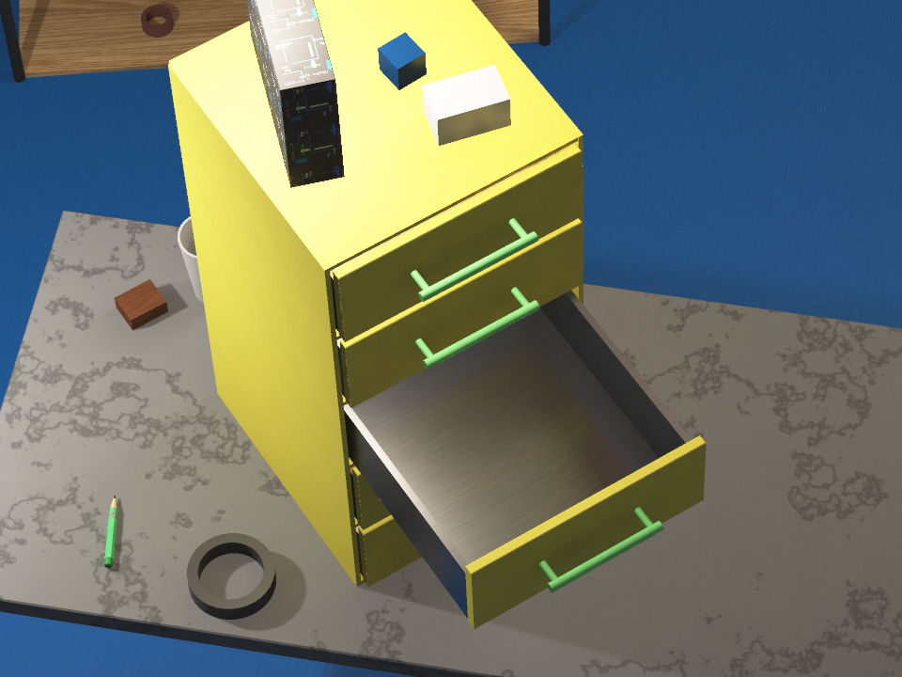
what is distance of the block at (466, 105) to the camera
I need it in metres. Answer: It's roughly 3.77 meters from the lens.
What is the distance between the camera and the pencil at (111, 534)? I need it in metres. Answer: I'd say 4.26 meters.
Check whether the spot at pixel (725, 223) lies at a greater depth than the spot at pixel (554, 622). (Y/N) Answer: Y
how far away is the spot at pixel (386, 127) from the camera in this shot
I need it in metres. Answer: Looks like 3.81 meters.
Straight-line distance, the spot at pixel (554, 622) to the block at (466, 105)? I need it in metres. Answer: Close to 0.71 meters.
